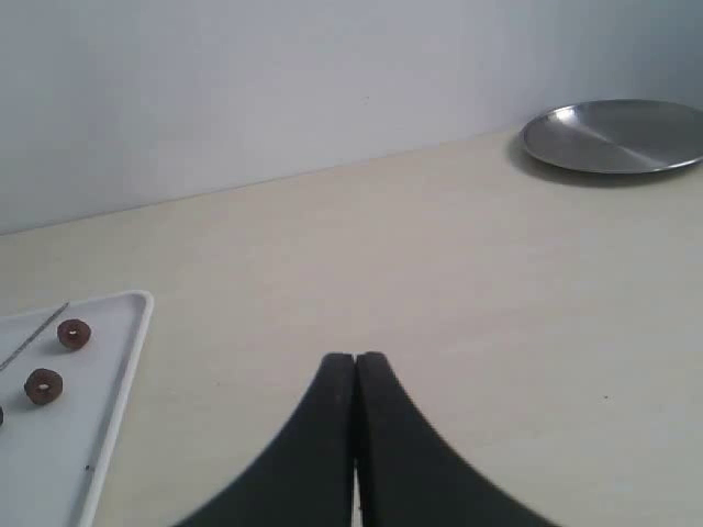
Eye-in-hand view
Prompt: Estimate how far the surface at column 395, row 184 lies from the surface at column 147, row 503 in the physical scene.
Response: 41.1 cm

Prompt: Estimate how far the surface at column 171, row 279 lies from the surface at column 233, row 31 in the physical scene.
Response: 27.4 cm

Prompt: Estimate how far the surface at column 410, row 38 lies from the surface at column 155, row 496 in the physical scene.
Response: 51.0 cm

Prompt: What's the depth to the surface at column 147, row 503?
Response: 31.6 cm

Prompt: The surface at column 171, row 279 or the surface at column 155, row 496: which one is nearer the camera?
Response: the surface at column 155, row 496

